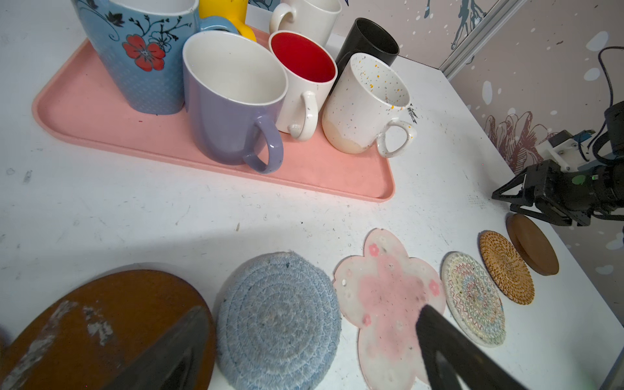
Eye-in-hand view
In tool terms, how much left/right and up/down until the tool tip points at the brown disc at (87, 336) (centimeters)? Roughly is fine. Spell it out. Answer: left by fourteen centimetres, down by five centimetres
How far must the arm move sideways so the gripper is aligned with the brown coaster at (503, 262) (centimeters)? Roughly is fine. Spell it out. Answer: right by thirty-one centimetres
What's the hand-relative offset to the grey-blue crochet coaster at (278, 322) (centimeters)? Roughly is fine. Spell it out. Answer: left by three centimetres, down by nine centimetres, forward by six centimetres
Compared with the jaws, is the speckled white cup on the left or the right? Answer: right
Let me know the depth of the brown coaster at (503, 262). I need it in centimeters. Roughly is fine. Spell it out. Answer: thirty-five centimetres
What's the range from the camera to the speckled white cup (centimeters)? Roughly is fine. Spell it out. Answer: twenty-five centimetres
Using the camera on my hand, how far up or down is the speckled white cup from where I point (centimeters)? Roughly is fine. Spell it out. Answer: up by six centimetres
